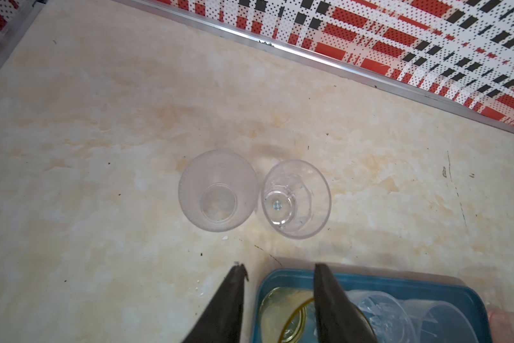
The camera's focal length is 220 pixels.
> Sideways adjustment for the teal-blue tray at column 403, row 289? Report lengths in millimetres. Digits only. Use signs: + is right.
+195
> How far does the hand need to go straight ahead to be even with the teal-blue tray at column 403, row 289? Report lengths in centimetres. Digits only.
14.7
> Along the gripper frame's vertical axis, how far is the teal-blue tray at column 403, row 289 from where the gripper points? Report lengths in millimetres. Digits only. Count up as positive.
-237
